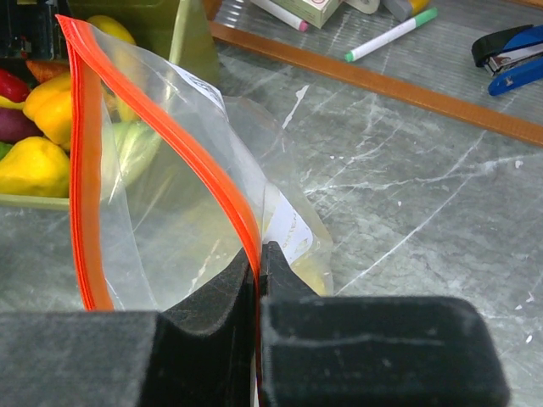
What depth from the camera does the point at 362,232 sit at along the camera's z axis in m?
0.413

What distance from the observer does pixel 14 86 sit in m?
0.414

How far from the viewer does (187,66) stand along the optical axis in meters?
0.331

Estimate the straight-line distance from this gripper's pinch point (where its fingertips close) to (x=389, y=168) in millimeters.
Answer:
315

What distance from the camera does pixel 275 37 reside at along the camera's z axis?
46.8cm

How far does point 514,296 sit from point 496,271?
1.17 inches

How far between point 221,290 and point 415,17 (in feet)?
1.492

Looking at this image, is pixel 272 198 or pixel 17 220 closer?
pixel 272 198

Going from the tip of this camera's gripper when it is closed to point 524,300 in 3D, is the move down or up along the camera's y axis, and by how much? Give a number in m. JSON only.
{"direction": "down", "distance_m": 0.084}

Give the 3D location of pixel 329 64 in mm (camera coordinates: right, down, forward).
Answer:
(70, -166, 438)

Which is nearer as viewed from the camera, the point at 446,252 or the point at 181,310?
the point at 181,310

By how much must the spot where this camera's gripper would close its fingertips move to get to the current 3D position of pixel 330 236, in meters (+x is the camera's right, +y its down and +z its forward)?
(0.070, 0.019, 0.265)

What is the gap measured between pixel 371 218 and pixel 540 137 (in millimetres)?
201

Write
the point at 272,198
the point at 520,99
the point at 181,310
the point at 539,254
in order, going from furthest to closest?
1. the point at 520,99
2. the point at 539,254
3. the point at 272,198
4. the point at 181,310

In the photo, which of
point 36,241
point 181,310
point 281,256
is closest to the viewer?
point 181,310

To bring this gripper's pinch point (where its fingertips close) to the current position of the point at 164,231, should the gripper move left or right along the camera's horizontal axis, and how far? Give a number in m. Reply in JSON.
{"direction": "left", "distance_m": 0.123}

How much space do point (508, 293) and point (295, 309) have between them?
437mm

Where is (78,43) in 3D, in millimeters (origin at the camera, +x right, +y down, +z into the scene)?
(-67, -55, 126)

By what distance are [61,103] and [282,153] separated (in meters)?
0.244

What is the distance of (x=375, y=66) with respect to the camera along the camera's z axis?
17.67 inches

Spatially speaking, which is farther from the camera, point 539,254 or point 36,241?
point 36,241

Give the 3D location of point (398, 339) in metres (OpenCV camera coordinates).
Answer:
(0.011, 0.011, 0.031)

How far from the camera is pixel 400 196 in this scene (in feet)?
1.369

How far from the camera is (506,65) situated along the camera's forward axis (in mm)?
392

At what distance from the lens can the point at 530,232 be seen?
393mm

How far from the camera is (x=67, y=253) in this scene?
449mm

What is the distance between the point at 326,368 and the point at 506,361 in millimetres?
440
